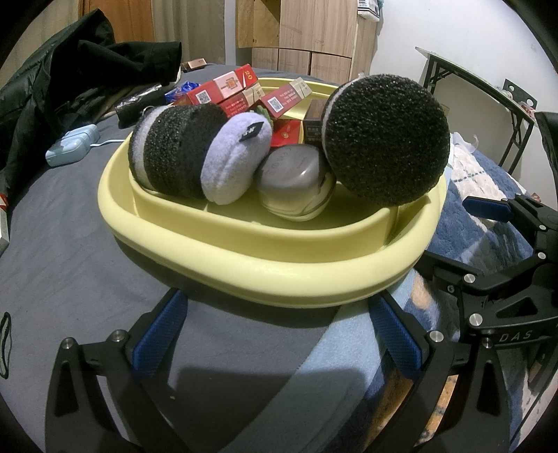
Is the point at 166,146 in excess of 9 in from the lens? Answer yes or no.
no

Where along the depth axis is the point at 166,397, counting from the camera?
2.7 in

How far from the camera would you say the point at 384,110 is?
3.0 in

